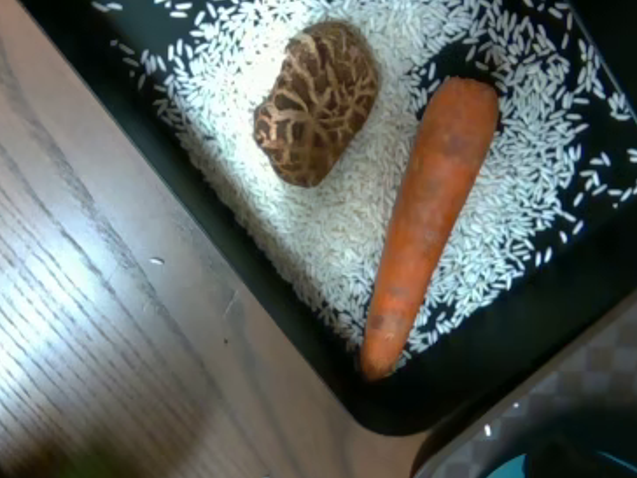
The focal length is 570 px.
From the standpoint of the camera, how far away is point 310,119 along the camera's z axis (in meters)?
0.227

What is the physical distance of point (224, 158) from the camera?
24.9cm

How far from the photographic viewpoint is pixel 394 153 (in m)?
0.256

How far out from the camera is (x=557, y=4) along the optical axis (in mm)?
255

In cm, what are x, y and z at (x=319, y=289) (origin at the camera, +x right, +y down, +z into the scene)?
(0.0, 2.4, 26.3)

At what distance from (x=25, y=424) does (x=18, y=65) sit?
0.553 ft

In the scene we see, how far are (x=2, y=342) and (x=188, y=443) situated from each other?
102mm

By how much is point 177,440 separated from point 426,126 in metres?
0.187

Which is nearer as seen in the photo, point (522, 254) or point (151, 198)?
point (151, 198)

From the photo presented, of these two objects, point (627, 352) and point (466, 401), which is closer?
point (466, 401)

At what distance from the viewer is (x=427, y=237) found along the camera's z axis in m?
0.243

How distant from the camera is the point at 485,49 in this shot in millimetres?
254

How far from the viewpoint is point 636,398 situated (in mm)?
293

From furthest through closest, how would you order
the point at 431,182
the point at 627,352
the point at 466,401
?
the point at 627,352 → the point at 466,401 → the point at 431,182

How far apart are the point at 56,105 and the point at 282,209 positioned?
10.7cm

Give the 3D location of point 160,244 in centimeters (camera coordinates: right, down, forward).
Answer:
(-7.2, 0.2, 25.3)

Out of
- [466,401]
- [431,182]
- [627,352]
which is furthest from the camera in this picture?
[627,352]

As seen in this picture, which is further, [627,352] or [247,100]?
[627,352]

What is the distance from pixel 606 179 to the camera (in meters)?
0.271

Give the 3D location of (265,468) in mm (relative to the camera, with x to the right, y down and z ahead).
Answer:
(-27, 116, 280)

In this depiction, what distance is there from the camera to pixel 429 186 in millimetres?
237

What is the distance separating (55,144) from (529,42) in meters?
0.209
